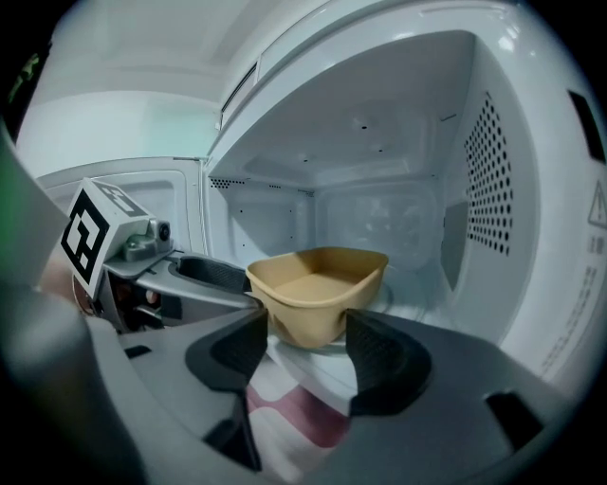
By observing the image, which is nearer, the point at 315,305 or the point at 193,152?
the point at 315,305

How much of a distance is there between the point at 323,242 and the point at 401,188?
22.6 centimetres

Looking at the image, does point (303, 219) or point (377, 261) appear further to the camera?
point (303, 219)

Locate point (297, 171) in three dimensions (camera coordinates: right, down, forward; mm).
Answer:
(-11, -126, 241)

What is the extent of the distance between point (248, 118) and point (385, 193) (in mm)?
272

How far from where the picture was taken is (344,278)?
0.170 meters

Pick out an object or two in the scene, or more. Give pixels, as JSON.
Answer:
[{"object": "container", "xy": [318, 289]}]

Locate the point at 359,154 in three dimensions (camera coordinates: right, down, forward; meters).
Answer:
(0.077, -0.121, 0.172)

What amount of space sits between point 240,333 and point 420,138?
209mm

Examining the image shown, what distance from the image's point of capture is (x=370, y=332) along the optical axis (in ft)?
0.204

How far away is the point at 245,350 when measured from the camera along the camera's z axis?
6.5cm

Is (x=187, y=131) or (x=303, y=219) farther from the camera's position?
(x=187, y=131)

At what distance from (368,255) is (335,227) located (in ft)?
0.681

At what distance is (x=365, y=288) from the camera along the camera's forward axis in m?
0.107

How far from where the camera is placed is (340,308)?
91 millimetres

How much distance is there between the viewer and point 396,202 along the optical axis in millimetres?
248

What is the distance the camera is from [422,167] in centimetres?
16.4

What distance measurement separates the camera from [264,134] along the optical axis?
97 millimetres
